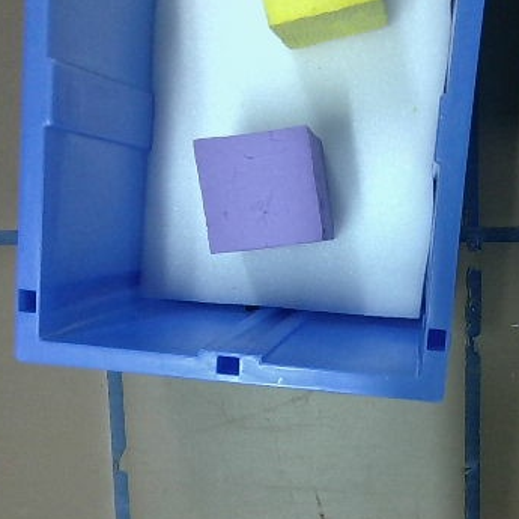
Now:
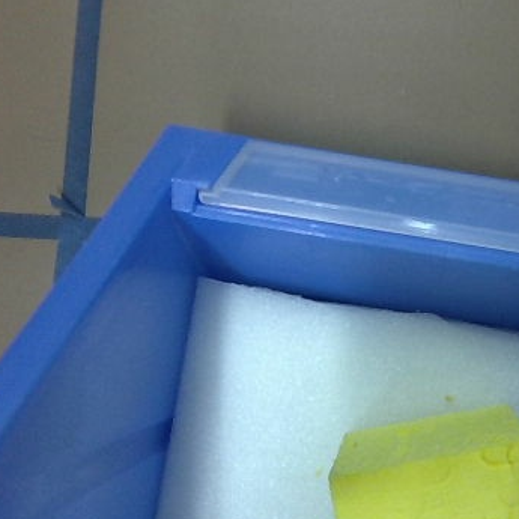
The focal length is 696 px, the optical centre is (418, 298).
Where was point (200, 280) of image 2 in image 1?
out of view
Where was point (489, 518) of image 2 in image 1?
out of view
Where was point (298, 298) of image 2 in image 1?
out of view
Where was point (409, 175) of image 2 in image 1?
out of view
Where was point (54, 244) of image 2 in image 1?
out of view
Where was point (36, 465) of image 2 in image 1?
out of view
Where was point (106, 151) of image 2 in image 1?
out of view
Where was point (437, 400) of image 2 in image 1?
out of view
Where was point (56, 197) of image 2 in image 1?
out of view
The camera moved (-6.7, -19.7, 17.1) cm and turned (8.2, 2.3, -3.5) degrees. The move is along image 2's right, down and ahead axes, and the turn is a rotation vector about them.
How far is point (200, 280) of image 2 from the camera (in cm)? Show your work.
Match in image 1: out of view, so can't triangulate
Depth ≈ 24.8 cm
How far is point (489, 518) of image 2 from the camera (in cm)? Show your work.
Match in image 1: out of view, so can't triangulate
Depth ≈ 19.1 cm
